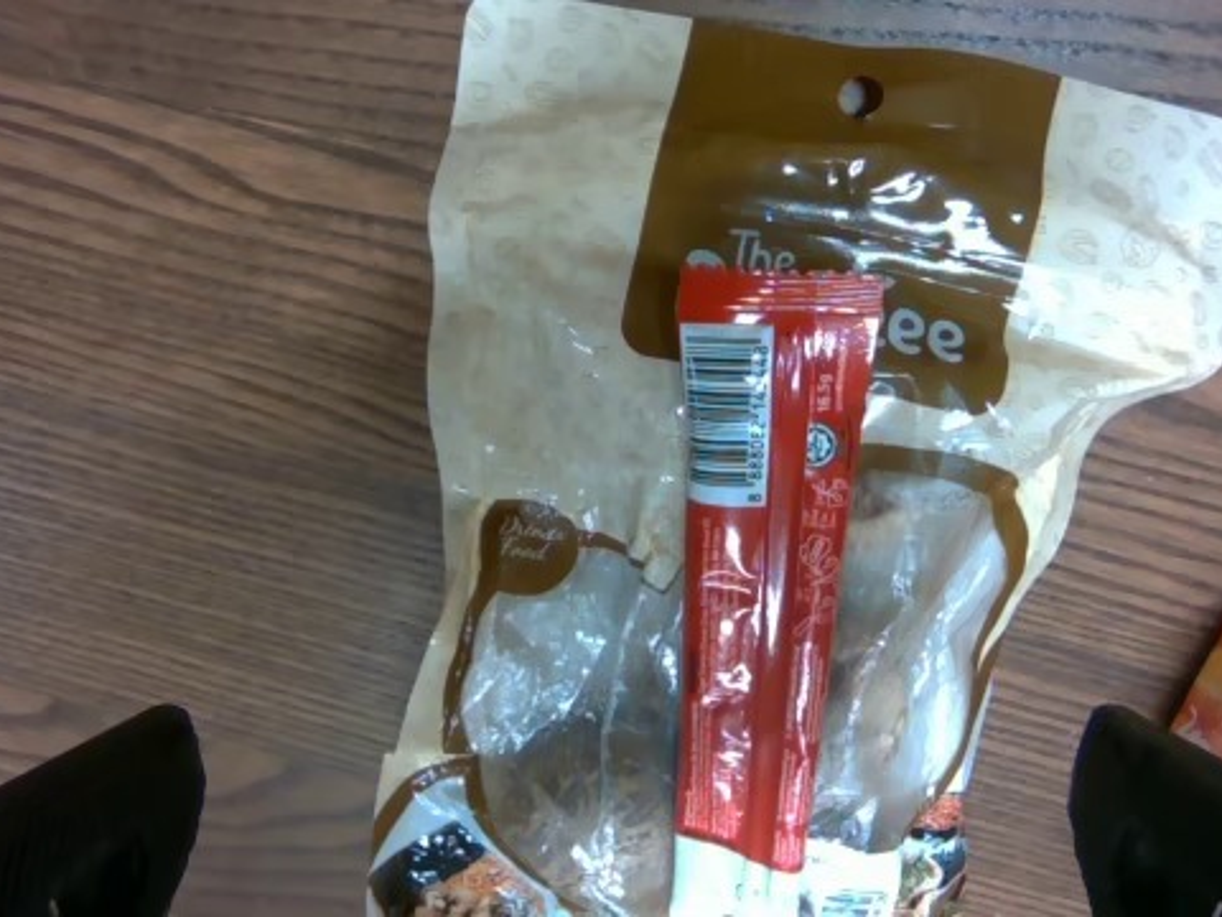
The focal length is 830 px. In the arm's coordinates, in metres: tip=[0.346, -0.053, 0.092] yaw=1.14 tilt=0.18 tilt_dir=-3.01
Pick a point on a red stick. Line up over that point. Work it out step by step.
Red stick: pixel (752, 587)
Going straight down, the gripper lands at: (652, 525)
Offset right in the picture ~ 0.019 m
Offset up in the picture ~ -0.008 m
Picture right, in the arm's axes = (cos(yaw), sin(yaw)) = (cos(1.14), sin(1.14)) = (0.418, 0.909)
Picture up, in the arm's axes = (-sin(yaw), cos(yaw)) = (-0.909, 0.418)
Move = offset right * picture right + offset up * picture up = 0.019 * (0.418, 0.909) + (-0.008) * (-0.909, 0.418) = (0.015, 0.014) m
New position = tip + move = (0.346, -0.053) + (0.015, 0.014) = (0.361, -0.039) m
Length of the move = sqrt(0.015**2 + 0.014**2) = 0.021 m
Lined up to begin with (within 0.02 m)? 0.021 >= 0.02, so no
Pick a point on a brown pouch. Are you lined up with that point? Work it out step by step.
Brown pouch: pixel (566, 255)
Going straight down, the gripper lands at: (652, 525)
Offset right in the picture ~ -0.018 m
Offset up in the picture ~ 0.050 m
Picture right, in the arm's axes = (cos(yaw), sin(yaw)) = (cos(1.14), sin(1.14)) = (0.418, 0.909)
Picture up, in the arm's axes = (-sin(yaw), cos(yaw)) = (-0.909, 0.418)
Move = offset right * picture right + offset up * picture up = -0.018 * (0.418, 0.909) + 0.050 * (-0.909, 0.418) = (-0.053, 0.005) m
New position = tip + move = (0.346, -0.053) + (-0.053, 0.005) = (0.293, -0.048) m
Length of the move = sqrt((-0.053)**2 + 0.005**2) = 0.053 m
Lined up (within 0.02 m)? 0.053 >= 0.02, so no
